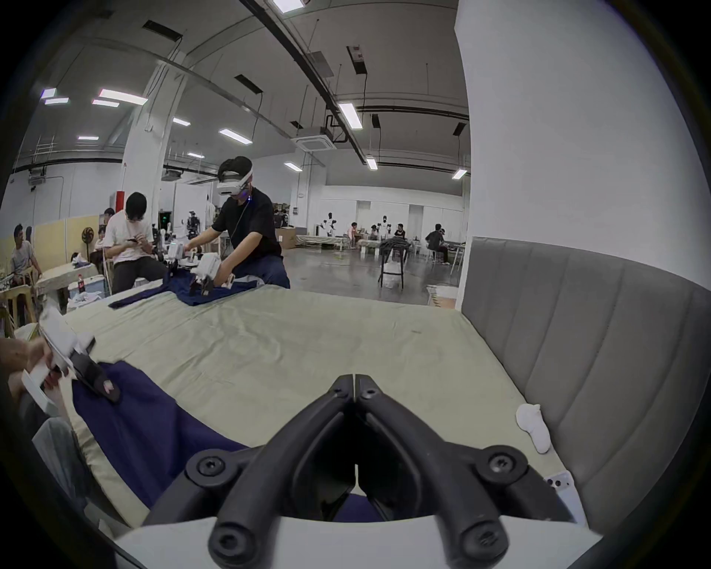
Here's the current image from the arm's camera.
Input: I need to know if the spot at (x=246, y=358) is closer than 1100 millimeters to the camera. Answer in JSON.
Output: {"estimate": true}
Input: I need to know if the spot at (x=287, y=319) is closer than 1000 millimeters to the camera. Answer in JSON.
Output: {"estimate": true}
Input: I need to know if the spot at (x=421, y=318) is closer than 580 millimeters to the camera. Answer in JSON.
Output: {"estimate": false}
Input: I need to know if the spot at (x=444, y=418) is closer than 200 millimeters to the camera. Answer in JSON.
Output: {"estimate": false}
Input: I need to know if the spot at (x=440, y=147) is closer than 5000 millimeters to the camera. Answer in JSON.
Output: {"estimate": false}
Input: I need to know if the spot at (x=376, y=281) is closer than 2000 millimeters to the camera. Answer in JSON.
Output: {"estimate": false}
